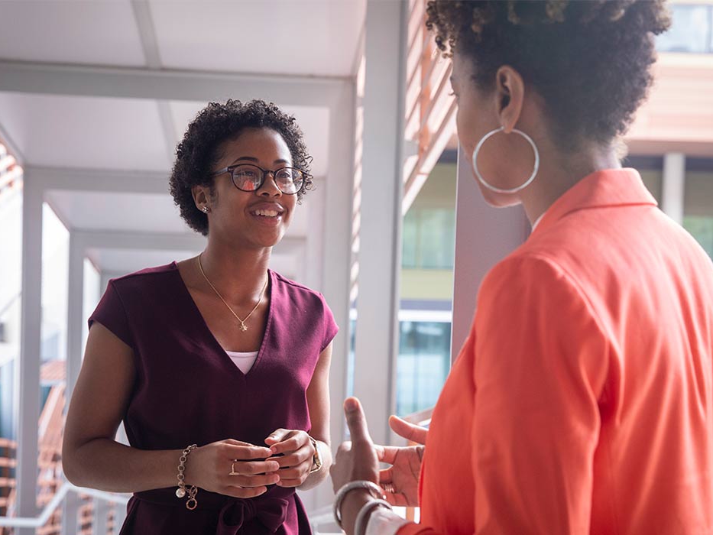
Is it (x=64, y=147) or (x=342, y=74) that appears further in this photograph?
(x=64, y=147)

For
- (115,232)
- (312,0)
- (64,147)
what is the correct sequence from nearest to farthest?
(312,0)
(64,147)
(115,232)

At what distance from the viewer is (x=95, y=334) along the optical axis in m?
1.48

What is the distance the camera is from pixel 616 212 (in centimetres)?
81

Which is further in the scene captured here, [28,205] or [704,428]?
[28,205]

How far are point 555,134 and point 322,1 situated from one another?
2091 mm

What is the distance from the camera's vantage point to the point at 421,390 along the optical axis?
27.6 feet

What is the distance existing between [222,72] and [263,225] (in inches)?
83.1

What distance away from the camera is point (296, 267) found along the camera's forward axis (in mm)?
5303

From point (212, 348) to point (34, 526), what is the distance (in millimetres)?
2976

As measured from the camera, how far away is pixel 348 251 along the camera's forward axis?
3680mm

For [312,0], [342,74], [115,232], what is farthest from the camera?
[115,232]

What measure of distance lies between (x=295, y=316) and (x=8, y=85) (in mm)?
2427

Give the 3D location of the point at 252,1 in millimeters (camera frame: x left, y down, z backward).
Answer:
(388, -991, -2727)

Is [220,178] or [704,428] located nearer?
[704,428]

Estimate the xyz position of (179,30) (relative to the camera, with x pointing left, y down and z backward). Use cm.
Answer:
(73, -98, -302)

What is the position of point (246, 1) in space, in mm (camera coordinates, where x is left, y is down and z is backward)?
(410, -991, -2719)

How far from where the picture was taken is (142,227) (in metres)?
5.27

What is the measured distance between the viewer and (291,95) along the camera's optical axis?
3520 millimetres

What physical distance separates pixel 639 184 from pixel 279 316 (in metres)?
1.00

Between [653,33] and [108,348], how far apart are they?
1137 millimetres

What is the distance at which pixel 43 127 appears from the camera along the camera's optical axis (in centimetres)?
380

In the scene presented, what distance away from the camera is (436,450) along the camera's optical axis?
0.86m
